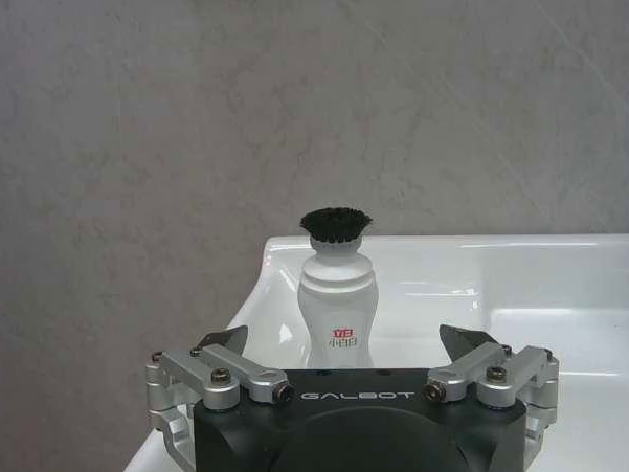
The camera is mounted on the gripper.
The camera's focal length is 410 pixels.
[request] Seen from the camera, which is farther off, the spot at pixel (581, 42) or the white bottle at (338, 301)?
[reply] the spot at pixel (581, 42)
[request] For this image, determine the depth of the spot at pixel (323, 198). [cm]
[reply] 42.3 cm
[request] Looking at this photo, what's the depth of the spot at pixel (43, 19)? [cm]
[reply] 42.1 cm
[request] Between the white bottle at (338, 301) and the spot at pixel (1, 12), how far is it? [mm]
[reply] 479 mm
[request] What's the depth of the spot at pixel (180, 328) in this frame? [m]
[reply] 0.514 m
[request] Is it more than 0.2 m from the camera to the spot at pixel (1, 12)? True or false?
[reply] true
